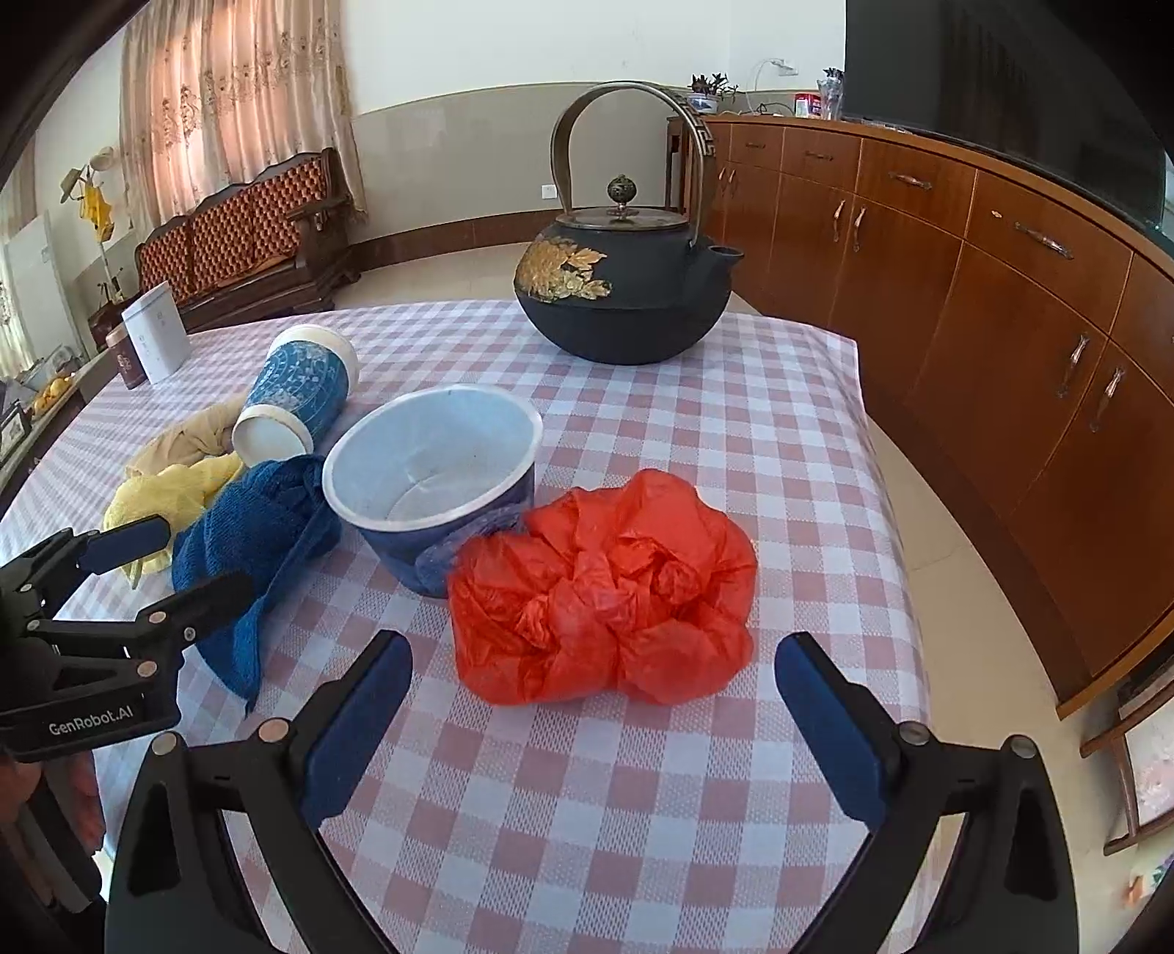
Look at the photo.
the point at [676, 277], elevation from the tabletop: 0.069 m.
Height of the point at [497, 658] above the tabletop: 0.032 m.
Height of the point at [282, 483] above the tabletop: 0.037 m.
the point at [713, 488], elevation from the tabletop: 0.000 m.
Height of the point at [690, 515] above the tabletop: 0.053 m.
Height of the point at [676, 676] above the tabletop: 0.027 m.
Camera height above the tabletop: 0.146 m.
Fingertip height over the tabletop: 0.028 m.
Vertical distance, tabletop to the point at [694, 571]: 0.047 m.
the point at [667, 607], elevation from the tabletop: 0.041 m.
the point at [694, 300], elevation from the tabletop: 0.056 m.
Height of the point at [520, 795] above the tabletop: 0.000 m.
